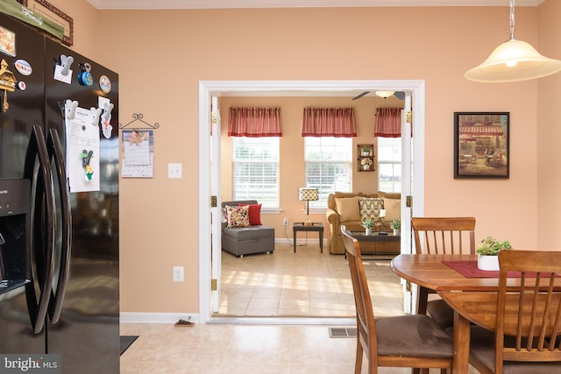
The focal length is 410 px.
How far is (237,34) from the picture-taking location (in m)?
3.43

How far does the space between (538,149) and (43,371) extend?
3601 millimetres

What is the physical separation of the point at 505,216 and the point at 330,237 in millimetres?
3555

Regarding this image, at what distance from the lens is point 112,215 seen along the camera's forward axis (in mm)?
1964

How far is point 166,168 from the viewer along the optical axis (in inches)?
136

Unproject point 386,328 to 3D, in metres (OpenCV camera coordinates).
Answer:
(0.53, 0.71, 2.05)

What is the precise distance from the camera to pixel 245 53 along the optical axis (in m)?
3.43

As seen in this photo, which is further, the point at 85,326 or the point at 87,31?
the point at 87,31

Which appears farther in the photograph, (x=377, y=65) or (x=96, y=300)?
(x=377, y=65)

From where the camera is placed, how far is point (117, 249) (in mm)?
2043

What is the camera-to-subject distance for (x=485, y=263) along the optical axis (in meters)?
2.16

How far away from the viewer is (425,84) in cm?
338

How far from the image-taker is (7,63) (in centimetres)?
128

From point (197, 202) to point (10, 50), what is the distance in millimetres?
2229

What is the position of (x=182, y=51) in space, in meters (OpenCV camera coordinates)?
(-0.82, -1.14, 3.44)

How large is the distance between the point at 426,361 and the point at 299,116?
6222mm

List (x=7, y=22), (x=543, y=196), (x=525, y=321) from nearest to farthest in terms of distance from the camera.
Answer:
(x=7, y=22) → (x=525, y=321) → (x=543, y=196)

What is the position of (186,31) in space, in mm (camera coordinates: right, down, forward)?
(-789, -1307, 3441)

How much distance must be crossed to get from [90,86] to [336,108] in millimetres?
6258

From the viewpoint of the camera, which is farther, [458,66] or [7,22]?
[458,66]

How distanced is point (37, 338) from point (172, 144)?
2.20 m

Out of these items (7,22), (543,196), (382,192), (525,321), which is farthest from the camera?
(382,192)

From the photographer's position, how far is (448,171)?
11.1 ft
